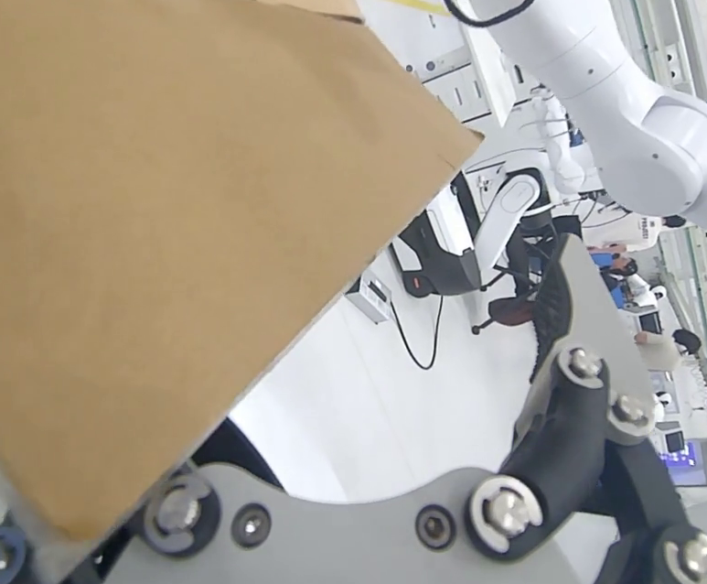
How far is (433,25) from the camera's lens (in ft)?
11.700

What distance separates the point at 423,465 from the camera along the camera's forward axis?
2.081m

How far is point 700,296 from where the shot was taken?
545.8 cm

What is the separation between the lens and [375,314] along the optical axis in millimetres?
1750

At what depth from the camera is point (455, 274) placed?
1.977 meters

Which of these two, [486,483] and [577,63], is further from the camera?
[577,63]

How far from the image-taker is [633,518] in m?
0.078

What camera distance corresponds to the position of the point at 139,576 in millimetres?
60

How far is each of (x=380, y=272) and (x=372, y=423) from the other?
60.6 cm

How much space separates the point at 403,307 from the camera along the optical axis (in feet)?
6.962

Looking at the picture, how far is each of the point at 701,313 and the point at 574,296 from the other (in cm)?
694.9

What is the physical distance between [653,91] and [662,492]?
20.94 inches

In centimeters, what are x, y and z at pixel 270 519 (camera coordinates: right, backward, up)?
(-1.2, -6.6, -3.2)

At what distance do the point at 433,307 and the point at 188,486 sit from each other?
2457 mm

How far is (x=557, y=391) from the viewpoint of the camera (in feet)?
0.278

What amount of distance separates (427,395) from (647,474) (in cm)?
219.6

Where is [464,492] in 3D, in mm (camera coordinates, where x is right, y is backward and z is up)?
(16, -68, -29)

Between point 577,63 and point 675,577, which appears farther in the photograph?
point 577,63

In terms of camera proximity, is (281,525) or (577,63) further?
(577,63)

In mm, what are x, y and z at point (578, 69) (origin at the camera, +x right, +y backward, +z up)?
(238, -429, 232)

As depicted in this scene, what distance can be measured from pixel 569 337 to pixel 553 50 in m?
0.446
